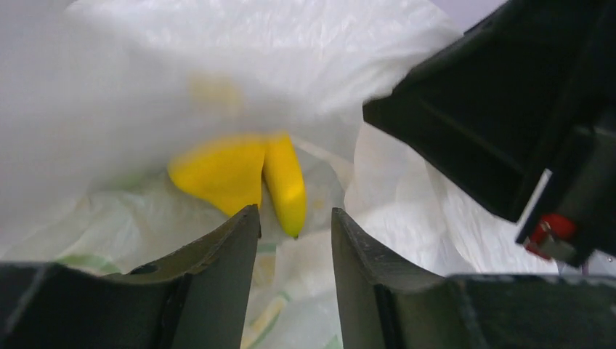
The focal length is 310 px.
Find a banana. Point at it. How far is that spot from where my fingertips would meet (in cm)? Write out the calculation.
Where the fingertips would meet: pixel (294, 213), depth ≈ 14.9 cm
Banana: pixel (283, 176), depth ≈ 25.4 cm
Ahead = object depth − fingertip depth = 25.4 − 14.9 = 10.5 cm
Right of the fingertips ≈ -1.3 cm
Down from the fingertips ≈ -1.8 cm
Distance = √(ahead² + right² + down²) = √(10.5² + (-1.3)² + (-1.8)²) = 10.7 cm
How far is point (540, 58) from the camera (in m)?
0.08
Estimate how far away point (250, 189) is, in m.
0.25
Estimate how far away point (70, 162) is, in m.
0.23
